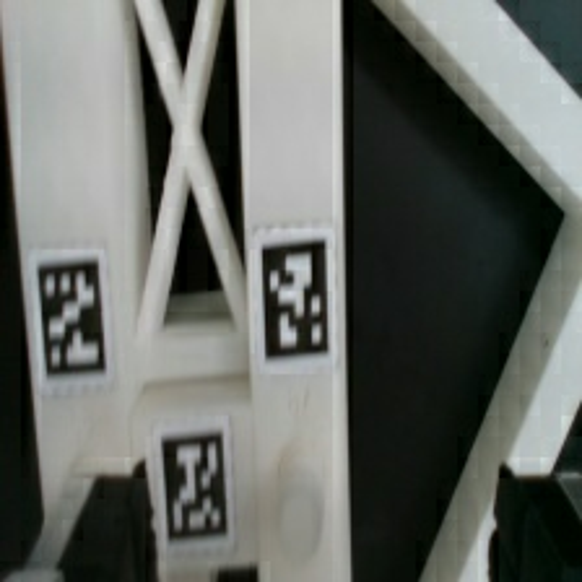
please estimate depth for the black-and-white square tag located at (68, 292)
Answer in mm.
131
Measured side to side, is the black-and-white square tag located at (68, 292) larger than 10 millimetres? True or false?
True
